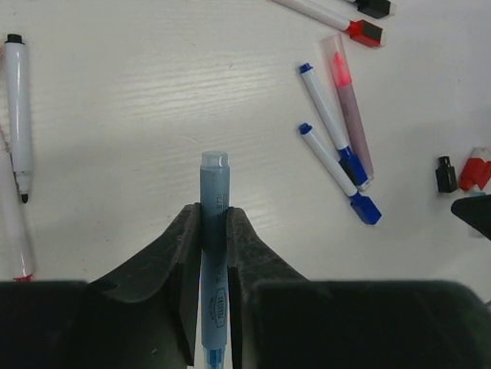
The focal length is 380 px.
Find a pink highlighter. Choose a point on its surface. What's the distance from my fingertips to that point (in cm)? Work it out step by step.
Where the fingertips would meet: at (214, 213), depth ~ 14.9 cm
Pink highlighter: at (332, 44), depth ~ 28.3 cm
Forward = object depth - fingertip depth = 28.3 - 14.9 = 13.4 cm
Right of the fingertips ~ 8.4 cm
Down from the fingertips ~ -11.3 cm
Total distance = sqrt(forward**2 + right**2 + down**2) = sqrt(13.4**2 + 8.4**2 + (-11.3)**2) = 19.4 cm
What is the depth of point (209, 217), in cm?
14.1
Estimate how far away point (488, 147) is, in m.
0.387
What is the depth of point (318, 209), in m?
0.292
